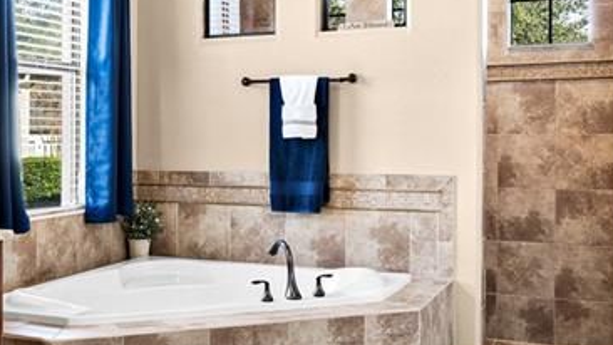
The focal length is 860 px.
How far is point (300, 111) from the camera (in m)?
4.492
